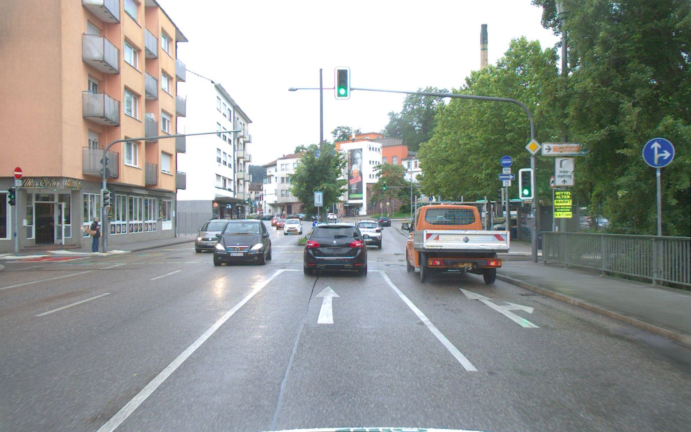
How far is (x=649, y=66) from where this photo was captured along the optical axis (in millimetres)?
16011

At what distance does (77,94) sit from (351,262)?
22086 mm

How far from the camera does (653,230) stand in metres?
16.5

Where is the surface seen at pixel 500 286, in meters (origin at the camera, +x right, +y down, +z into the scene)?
(3.52, 1.67, 13.73)

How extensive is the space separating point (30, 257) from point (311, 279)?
19.1m

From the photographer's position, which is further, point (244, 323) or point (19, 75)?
point (19, 75)

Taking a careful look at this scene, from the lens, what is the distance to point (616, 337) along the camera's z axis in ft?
25.5

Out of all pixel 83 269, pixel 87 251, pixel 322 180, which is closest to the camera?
pixel 83 269

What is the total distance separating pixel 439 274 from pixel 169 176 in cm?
3474

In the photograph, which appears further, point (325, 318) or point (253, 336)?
point (325, 318)

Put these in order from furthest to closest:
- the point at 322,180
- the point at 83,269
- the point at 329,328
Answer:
the point at 322,180 → the point at 83,269 → the point at 329,328

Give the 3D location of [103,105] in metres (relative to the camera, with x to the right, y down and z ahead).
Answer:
(-13.31, -5.49, 31.28)

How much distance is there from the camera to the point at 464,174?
52.9m

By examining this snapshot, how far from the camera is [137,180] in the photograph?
37.0 m

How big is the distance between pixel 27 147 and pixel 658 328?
95.8ft

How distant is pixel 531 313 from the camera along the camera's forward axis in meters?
9.51

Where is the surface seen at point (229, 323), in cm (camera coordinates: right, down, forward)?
(-172, 150, 823)

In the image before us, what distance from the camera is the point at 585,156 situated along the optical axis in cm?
1910

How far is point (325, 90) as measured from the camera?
4173 cm

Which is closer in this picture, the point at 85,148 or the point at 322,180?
the point at 85,148

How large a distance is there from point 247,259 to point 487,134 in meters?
21.1

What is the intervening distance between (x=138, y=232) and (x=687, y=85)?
34.4 m

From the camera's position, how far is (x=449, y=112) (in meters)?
51.3
